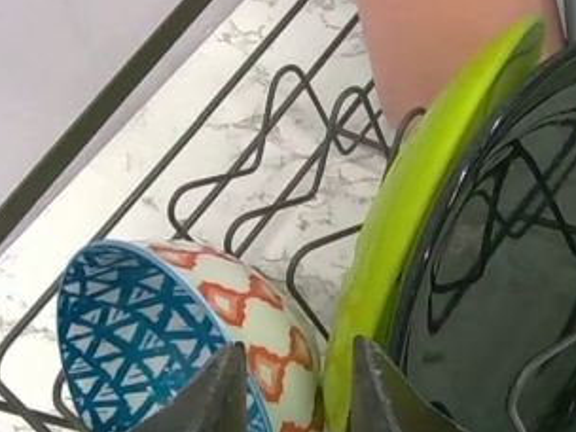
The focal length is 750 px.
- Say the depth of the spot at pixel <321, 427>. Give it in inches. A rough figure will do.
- About 9 in
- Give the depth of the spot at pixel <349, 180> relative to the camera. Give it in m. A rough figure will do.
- About 0.37 m
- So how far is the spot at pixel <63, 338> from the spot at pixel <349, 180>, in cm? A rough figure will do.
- About 16 cm
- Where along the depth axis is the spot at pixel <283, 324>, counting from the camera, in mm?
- About 226 mm
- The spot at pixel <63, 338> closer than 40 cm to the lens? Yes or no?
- Yes
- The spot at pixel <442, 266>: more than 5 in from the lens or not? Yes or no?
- Yes
